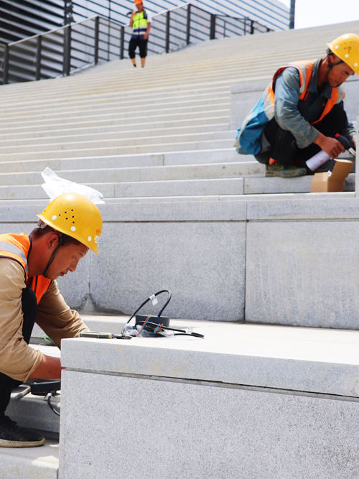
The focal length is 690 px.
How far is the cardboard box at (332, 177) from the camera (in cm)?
512.5
